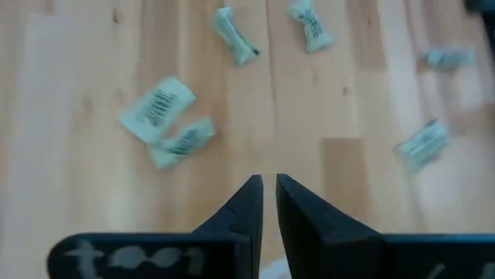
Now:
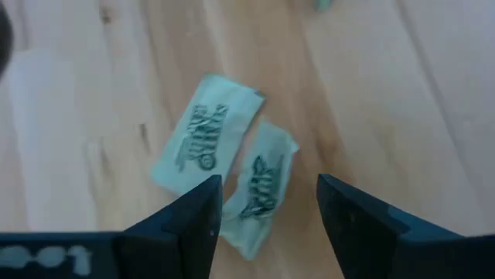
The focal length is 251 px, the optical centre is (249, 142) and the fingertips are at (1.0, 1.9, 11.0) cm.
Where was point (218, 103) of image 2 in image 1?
[172, 93]
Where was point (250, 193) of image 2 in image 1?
[179, 142]
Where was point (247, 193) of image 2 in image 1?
[178, 142]
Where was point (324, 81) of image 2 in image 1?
[229, 100]
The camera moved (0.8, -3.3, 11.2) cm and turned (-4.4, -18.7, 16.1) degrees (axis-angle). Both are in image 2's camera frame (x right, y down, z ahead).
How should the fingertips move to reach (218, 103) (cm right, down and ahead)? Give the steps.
Match in image 1: (172, 93)
Lens distortion: small
With the camera's turn undone = (172, 93) rotated by (4.4, 18.7, -16.1) degrees = (242, 87)
Parallax in x = 242 - 218 = 24 px
Pixels from centre = 242 - 249 = -7 px
Depth = (focal length · move right - pixels from centre · move ahead) / parallax = (251 · 0.8 - (-7) · 11.2) / 24 = (200.8 - (-78.4)) / 24 = 279.2 / 24 = 11.6 cm
Right of the camera = (x - centre x) · depth / focal length = (218 - 249) · 11.6 / 251 = -1.4 cm
Down from the camera = (y - centre y) · depth / focal length = (103 - 142) · 11.6 / 251 = -1.8 cm
From the fingertips = (right, down, depth) - fingertips = (-1.4, -1.8, 11.6) - (1.0, 1.9, 11.0) = (-2.4, -3.7, 0.6) cm
Between the fingers? no
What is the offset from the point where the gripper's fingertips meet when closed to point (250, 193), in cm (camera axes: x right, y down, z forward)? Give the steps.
Match in image 1: (179, 142)
Lens distortion: small
With the camera's turn undone = (179, 142) rotated by (4.4, 18.7, -16.1) degrees = (262, 131)
Parallax in y = 131 - 193 = -62 px
Pixels from centre = 131 - 142 = -11 px
Depth = (focal length · move down - pixels from centre · move ahead) / parallax = (251 · (-3.3) - (-11) · 11.2) / (-62) = (-828.3 - (-123.2)) / (-62) = -705.1 / (-62) = 11.4 cm
Right of the camera = (x - centre x) · depth / focal length = (250 - 249) · 11.4 / 251 = 0.0 cm
Down from the camera = (y - centre y) · depth / focal length = (193 - 142) · 11.4 / 251 = 2.3 cm
From the fingertips = (right, down, depth) - fingertips = (0.0, 2.3, 11.4) - (1.0, 1.9, 11.0) = (-1.0, 0.4, 0.4) cm
Between the fingers? yes
